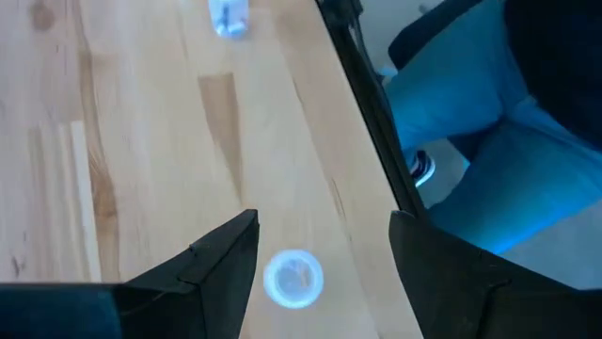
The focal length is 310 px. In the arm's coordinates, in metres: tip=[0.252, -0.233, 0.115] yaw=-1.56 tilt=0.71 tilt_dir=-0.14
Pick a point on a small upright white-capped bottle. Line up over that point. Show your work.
Small upright white-capped bottle: at (293, 279)
Going straight down, the gripper lands at: (295, 256)
Offset right in the picture ≈ -0.001 m
Offset up in the picture ≈ -0.016 m
Picture right, in the arm's axes = (cos(yaw), sin(yaw)) = (cos(-1.56), sin(-1.56)) = (0.011, -1.000)
Picture up, in the arm's axes = (-sin(yaw), cos(yaw)) = (1.000, 0.011)
Move = offset right × picture right + offset up × picture up = -0.001 × (0.011, -1.000) + (-0.016) × (1.000, 0.011) = (-0.016, 0.001) m
New position = tip + move = (0.252, -0.233) + (-0.016, 0.001) = (0.236, -0.232) m
Length of the move = √((-0.016)² + 0.001²) = 0.016 m
Lined up already (within 0.02 m)? 0.016 < 0.02, so yes
